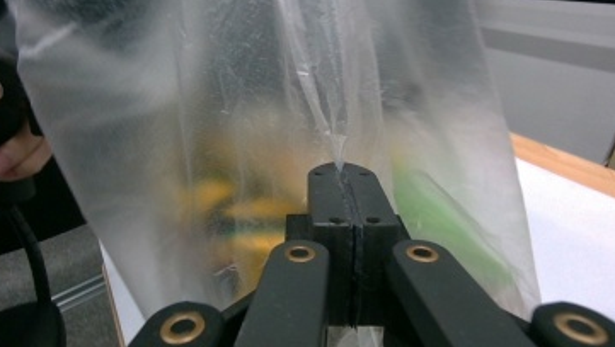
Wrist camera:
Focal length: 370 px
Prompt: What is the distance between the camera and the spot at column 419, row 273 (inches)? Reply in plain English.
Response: The distance between the lens and the spot at column 419, row 273 is 2.6 inches.

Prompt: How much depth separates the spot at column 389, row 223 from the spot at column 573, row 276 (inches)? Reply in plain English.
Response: Measured from the camera, the spot at column 573, row 276 sits behind the spot at column 389, row 223 by 9.7 inches.

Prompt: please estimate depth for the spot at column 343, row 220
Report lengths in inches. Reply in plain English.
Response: The spot at column 343, row 220 sits 3.3 inches from the camera.

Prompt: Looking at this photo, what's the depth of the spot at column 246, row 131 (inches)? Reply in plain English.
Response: The camera depth at the spot at column 246, row 131 is 6.6 inches.

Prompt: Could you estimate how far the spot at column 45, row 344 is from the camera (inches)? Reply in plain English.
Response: The photo places the spot at column 45, row 344 at a depth of 12.2 inches.

